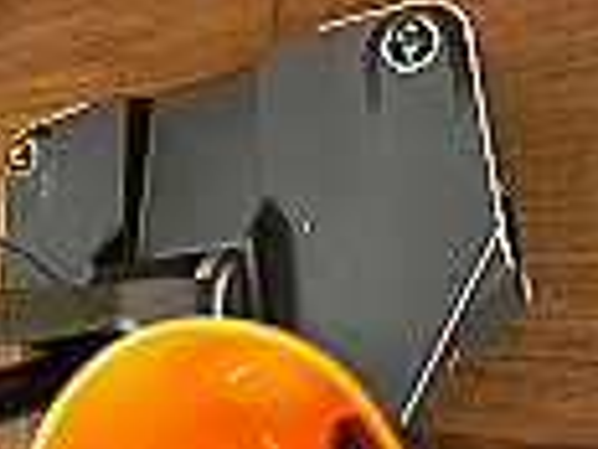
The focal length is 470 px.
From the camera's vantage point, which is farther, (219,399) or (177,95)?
(177,95)

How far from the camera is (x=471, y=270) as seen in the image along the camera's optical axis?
15.79 inches

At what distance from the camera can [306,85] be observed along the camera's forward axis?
0.500 m

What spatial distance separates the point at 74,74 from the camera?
893 millimetres

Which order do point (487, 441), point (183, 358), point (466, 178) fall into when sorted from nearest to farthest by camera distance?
point (183, 358)
point (466, 178)
point (487, 441)

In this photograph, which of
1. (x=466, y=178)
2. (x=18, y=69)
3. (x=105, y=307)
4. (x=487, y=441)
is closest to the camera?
(x=105, y=307)

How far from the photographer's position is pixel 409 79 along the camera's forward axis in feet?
1.500

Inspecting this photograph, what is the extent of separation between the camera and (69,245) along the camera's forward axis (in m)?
0.601

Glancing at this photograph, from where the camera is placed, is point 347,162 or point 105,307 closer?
point 105,307

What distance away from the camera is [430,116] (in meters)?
0.444

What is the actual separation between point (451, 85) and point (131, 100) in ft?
1.341

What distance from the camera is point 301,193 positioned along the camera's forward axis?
18.76 inches

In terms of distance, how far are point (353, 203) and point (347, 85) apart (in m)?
0.126

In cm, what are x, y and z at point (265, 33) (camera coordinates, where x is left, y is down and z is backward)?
(5.0, -28.3, -69.3)

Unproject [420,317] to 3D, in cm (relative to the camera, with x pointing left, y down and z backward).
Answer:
(-10.6, 8.2, -40.8)

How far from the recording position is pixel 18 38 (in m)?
0.954

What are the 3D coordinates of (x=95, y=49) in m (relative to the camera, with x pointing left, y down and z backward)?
(0.379, -0.327, -0.870)

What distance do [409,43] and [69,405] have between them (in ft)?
1.421

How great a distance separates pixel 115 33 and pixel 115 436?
0.860 m

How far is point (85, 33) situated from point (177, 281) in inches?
28.41

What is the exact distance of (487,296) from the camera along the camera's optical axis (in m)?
0.412

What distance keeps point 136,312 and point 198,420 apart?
207 mm

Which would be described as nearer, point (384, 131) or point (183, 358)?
point (183, 358)
